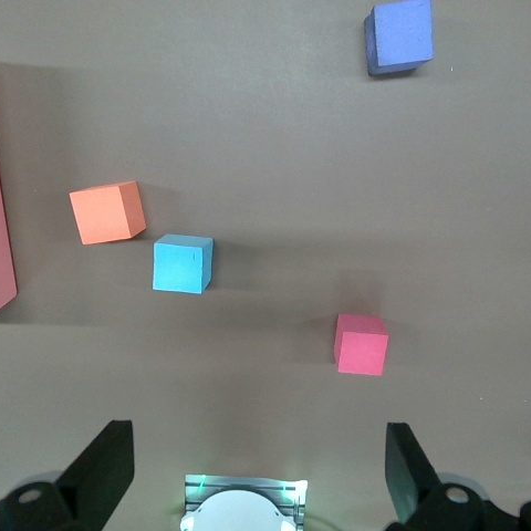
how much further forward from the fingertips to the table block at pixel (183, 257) Roughly 13.7 in.
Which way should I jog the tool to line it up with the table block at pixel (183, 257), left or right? Confirmed: left.
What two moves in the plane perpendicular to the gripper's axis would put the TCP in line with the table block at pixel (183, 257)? Move 4.5 in left and 1.9 in up.
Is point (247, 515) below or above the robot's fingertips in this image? In the image, point (247, 515) is below the robot's fingertips.
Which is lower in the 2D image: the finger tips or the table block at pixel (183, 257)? In the 2D image, the finger tips appear lower than the table block at pixel (183, 257).
